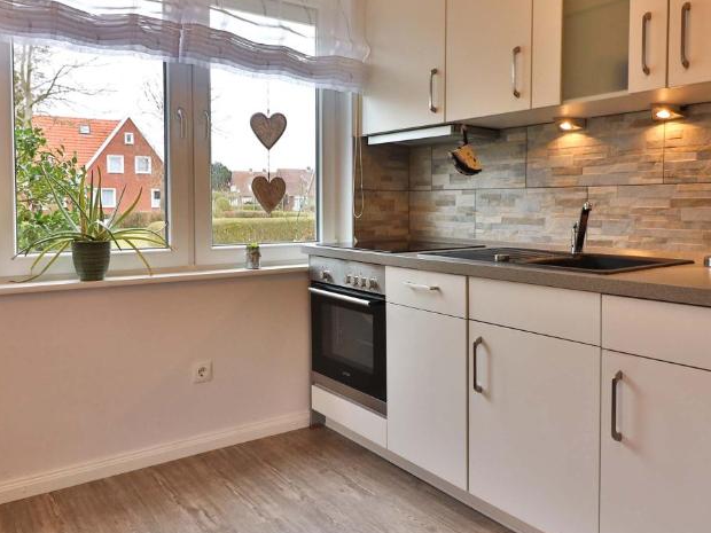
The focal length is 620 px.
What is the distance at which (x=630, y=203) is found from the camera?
2.14 m

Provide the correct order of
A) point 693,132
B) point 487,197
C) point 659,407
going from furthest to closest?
1. point 487,197
2. point 693,132
3. point 659,407

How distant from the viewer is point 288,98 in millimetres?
2965

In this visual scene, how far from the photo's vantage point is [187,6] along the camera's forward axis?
252 centimetres

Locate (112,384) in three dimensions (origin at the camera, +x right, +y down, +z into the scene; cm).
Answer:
(-96, 47, 260)

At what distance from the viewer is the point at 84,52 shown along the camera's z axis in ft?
8.01

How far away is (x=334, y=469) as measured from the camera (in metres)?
2.58

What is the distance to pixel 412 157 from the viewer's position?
10.5 ft

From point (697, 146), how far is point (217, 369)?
214 cm

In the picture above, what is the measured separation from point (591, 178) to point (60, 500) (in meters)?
2.32

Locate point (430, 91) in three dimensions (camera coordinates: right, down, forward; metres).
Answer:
(0.32, -0.73, 2.51)

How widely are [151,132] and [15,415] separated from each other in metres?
1.20

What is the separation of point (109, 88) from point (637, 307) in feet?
7.09

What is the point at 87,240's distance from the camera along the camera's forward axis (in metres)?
2.46

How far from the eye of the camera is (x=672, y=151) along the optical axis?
1989mm

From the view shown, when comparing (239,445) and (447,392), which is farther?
(239,445)

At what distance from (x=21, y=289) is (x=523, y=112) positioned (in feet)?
6.28

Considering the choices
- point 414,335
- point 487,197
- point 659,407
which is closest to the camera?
point 659,407

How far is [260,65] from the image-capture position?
2.71 meters

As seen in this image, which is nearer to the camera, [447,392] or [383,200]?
[447,392]

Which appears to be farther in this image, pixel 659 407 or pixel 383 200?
pixel 383 200

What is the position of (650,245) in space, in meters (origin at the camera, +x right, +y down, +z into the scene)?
(1.05, -0.07, 2.09)

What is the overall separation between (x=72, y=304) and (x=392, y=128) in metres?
1.49
